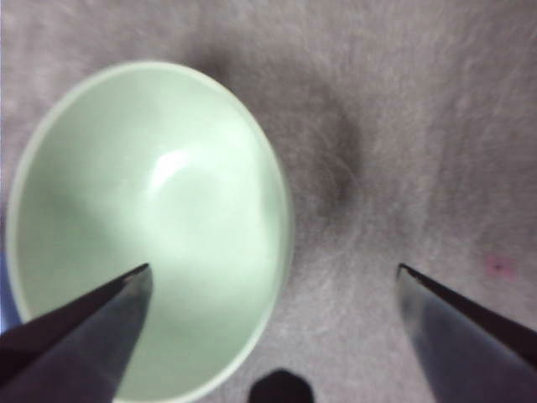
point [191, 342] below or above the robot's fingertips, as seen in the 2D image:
below
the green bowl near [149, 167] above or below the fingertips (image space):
above
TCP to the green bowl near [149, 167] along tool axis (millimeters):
80
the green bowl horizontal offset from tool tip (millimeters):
left: 67
